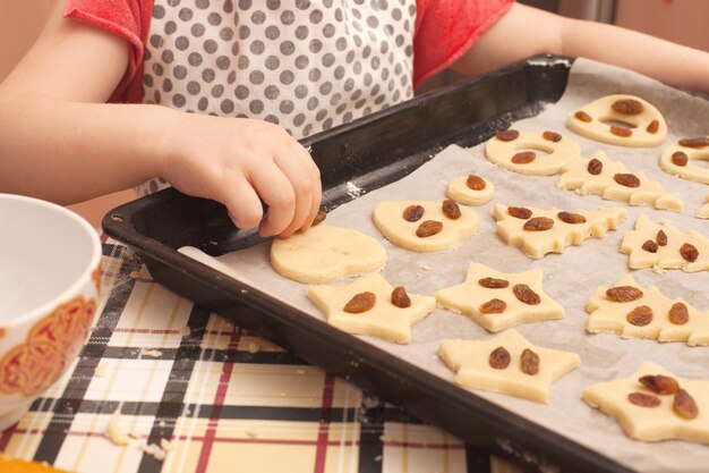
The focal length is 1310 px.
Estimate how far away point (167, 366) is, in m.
0.585
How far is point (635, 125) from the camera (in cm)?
80.4
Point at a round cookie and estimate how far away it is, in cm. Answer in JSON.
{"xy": [326, 254], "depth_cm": 65.1}
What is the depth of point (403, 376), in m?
0.538
